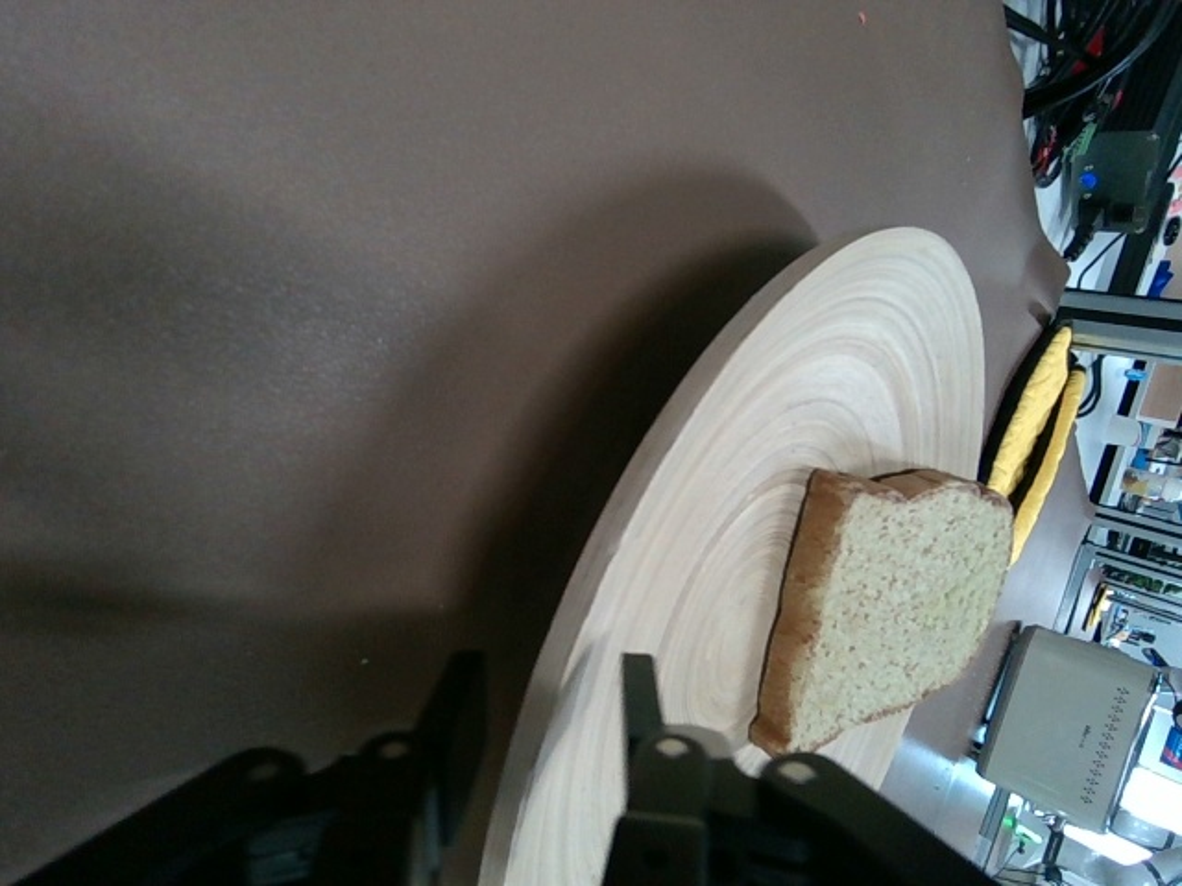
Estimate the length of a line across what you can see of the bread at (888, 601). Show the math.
Actual size: about 11.2 cm
Edge pixels: (860, 722), (920, 470)
Size in pixels = sqrt((920 - 860)^2 + (722 - 470)^2) = 259 px
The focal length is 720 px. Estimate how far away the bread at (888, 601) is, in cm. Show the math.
Depth = focal length * actual size / size in pixels = 720 * 11.2 / 259 = 31.1 cm
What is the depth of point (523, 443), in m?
0.171
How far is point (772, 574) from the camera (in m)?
0.274
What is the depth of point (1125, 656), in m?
1.024
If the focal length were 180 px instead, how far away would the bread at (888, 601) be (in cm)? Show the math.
Depth = focal length * actual size / size in pixels = 180 * 11.2 / 259 = 7.8 cm
